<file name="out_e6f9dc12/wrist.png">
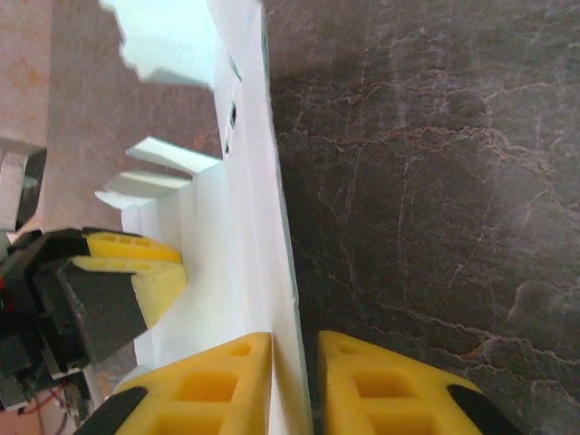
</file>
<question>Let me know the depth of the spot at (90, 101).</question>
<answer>0.423 metres.</answer>
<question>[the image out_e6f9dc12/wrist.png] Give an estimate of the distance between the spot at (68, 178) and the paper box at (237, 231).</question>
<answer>0.447 metres.</answer>
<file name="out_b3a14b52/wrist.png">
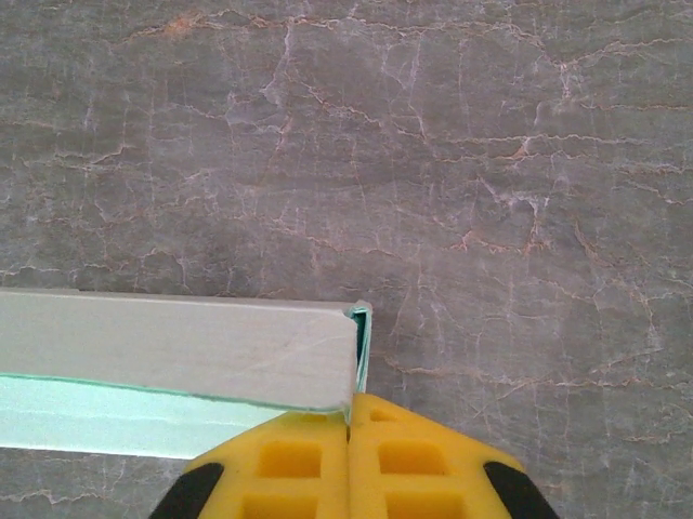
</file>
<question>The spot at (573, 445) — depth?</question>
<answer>0.201 metres.</answer>
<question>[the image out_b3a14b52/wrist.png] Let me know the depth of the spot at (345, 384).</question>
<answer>0.081 metres.</answer>
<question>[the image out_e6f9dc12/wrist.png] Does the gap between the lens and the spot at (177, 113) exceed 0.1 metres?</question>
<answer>Yes.</answer>
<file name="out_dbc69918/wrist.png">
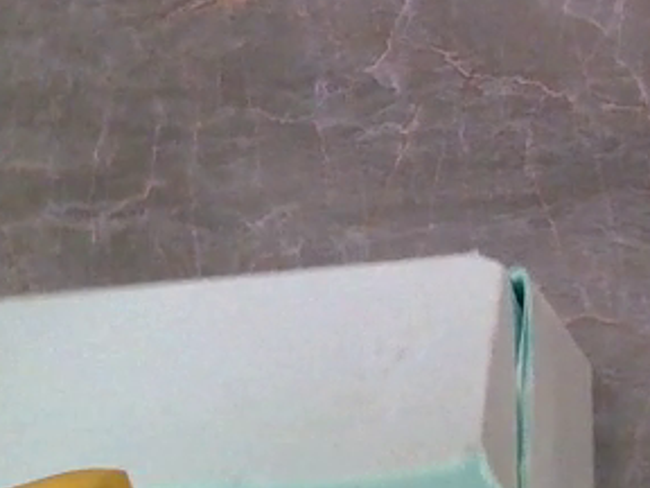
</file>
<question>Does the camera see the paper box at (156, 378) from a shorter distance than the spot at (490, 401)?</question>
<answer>No.</answer>
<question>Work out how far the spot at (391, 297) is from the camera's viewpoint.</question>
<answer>0.144 metres.</answer>
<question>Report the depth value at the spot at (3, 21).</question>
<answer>0.344 metres.</answer>
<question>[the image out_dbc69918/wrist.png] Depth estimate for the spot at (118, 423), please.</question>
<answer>0.148 metres.</answer>
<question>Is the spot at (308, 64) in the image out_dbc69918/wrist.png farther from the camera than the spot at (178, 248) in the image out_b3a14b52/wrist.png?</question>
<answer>Yes.</answer>
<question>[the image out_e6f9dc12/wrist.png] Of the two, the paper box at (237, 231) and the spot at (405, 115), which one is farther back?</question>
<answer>The paper box at (237, 231).</answer>
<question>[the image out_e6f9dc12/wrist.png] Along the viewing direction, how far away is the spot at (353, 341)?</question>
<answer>0.083 metres.</answer>
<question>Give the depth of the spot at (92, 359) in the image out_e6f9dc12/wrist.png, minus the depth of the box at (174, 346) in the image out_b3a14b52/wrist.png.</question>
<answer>0.102 metres.</answer>
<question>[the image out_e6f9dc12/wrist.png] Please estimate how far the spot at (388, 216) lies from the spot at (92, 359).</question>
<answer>0.173 metres.</answer>
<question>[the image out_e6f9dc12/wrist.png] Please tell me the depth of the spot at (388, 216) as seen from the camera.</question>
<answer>0.132 metres.</answer>
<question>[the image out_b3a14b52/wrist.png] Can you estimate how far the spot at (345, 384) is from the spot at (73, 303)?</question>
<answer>0.065 metres.</answer>
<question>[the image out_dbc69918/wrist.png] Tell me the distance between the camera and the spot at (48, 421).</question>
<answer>0.154 metres.</answer>
